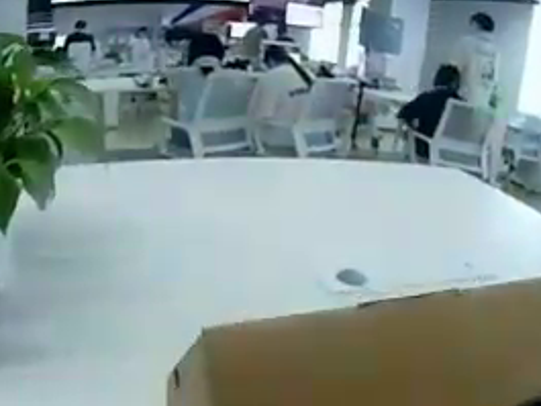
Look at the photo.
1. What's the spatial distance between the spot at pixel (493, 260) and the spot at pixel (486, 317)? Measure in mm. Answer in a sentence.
The vector from the spot at pixel (493, 260) to the spot at pixel (486, 317) has a length of 600 mm.
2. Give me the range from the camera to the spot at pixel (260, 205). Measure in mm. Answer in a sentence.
From the viewpoint of this photo, the spot at pixel (260, 205) is 758 mm away.
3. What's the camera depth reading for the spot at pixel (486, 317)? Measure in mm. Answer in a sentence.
The spot at pixel (486, 317) appears at a camera distance of 121 mm.
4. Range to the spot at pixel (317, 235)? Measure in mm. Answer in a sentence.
The spot at pixel (317, 235) lies at roughly 654 mm from the camera.
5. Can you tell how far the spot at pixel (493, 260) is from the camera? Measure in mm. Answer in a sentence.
From the viewpoint of this photo, the spot at pixel (493, 260) is 640 mm away.
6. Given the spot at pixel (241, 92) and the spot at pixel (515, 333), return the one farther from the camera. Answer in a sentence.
Of the spot at pixel (241, 92) and the spot at pixel (515, 333), the one farther from the camera is the spot at pixel (241, 92).
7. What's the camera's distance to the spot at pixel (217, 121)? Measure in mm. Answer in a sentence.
The camera is separated from the spot at pixel (217, 121) by 2631 mm.
